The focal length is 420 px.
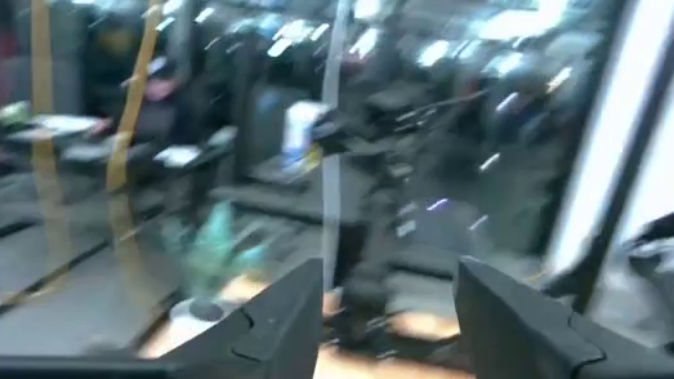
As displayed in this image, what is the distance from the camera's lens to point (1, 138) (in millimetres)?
1988

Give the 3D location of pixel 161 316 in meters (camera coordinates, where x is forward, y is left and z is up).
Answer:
(0.776, 0.330, -0.240)

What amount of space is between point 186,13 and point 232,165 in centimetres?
211.1

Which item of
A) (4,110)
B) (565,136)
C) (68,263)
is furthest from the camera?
(565,136)

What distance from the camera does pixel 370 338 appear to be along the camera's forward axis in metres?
0.781

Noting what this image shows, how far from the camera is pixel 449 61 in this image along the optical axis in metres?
3.074

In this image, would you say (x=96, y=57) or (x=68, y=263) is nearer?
(x=68, y=263)

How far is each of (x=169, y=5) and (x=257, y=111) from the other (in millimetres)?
1984

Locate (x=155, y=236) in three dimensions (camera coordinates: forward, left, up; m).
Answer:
(3.044, 1.333, -0.347)

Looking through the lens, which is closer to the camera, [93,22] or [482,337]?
[482,337]

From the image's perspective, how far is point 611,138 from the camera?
2571 mm

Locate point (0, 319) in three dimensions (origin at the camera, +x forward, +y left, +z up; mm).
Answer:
(1925, 1583, -610)

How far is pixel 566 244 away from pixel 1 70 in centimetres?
395.4

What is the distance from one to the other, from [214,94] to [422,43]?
1525 mm

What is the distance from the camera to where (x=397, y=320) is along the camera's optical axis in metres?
0.911

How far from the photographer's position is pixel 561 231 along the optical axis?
2.876 meters

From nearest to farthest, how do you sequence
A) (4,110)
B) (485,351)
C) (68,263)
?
1. (485,351)
2. (4,110)
3. (68,263)

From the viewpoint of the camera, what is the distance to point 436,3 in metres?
2.987

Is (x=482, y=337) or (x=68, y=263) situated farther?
(x=68, y=263)

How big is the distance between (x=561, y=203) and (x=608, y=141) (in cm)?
60.6

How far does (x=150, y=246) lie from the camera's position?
113.16 inches

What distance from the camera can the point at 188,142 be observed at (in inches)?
96.82

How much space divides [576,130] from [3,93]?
3691mm
